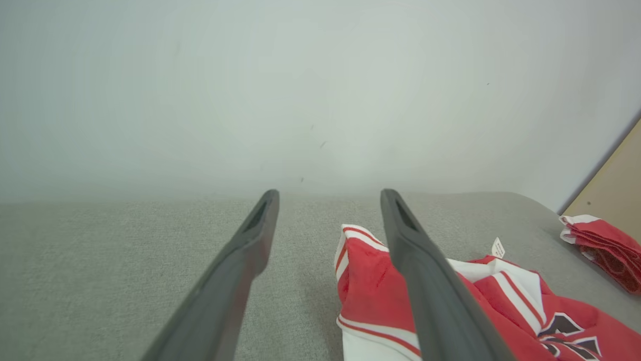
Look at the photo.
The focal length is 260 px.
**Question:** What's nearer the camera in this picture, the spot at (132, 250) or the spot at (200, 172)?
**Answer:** The spot at (132, 250).

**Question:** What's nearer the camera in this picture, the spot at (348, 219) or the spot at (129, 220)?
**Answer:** The spot at (129, 220).

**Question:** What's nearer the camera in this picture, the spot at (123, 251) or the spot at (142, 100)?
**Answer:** The spot at (123, 251).

